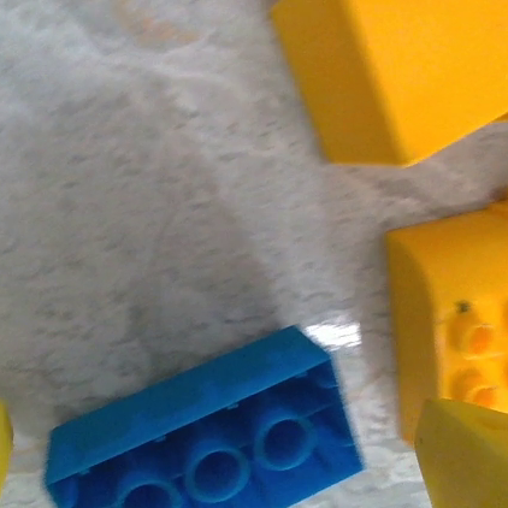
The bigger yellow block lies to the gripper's right.
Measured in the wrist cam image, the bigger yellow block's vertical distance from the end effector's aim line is 3 inches up.
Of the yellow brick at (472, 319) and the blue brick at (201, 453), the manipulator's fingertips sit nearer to the blue brick.
